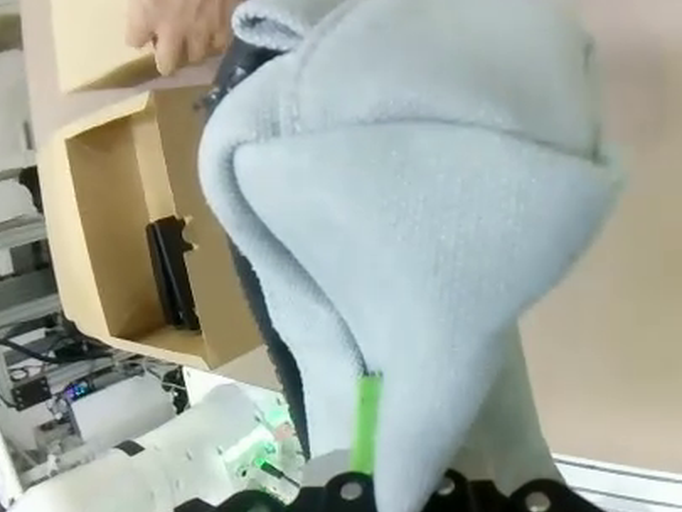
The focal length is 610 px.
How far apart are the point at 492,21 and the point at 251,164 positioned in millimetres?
46

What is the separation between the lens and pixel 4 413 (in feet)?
6.500

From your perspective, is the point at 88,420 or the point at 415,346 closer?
the point at 415,346

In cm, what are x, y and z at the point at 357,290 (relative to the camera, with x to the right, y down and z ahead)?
(0.3, 0.6, 9.7)

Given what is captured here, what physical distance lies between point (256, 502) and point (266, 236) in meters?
0.050

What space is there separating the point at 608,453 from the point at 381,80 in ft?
1.237

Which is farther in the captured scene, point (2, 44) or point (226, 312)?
point (2, 44)

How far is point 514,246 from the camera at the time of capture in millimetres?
84

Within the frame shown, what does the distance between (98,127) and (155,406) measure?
209.0 cm

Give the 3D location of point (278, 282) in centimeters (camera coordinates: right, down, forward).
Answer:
(-1.1, 0.5, 11.1)

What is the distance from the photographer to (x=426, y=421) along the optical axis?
9.7cm

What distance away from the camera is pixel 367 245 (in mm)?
92

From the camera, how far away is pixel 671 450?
347 mm

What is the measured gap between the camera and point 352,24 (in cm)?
9.7

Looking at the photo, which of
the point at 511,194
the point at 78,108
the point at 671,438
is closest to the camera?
the point at 511,194

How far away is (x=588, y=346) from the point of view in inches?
14.60

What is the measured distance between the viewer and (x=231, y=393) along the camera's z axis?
0.856 metres
